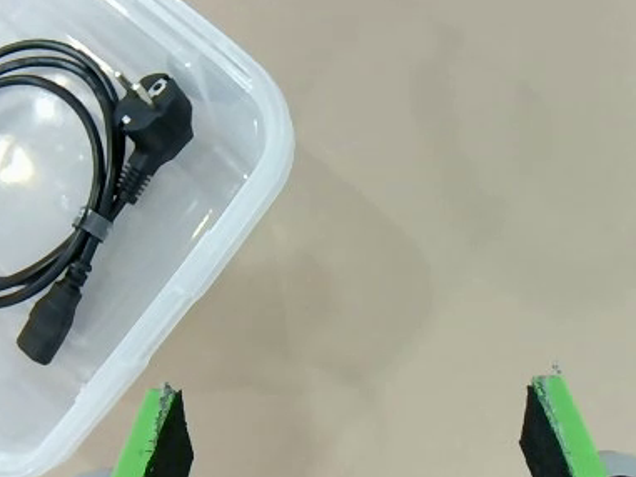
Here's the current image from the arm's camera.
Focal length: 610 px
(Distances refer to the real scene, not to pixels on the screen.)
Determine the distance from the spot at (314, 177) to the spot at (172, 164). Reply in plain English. Around 8.3 cm.
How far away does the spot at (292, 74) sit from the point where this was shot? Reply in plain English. I'd say 35.5 cm.
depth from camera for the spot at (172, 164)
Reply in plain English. Maybe 34.2 cm.
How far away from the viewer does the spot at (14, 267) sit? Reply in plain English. Approximately 33.5 cm.
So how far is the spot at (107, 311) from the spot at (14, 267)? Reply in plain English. approx 6.7 cm
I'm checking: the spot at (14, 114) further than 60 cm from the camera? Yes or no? No.
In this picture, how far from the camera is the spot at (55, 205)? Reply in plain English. Looks like 33.9 cm.
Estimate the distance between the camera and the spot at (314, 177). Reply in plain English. 34.5 cm from the camera.
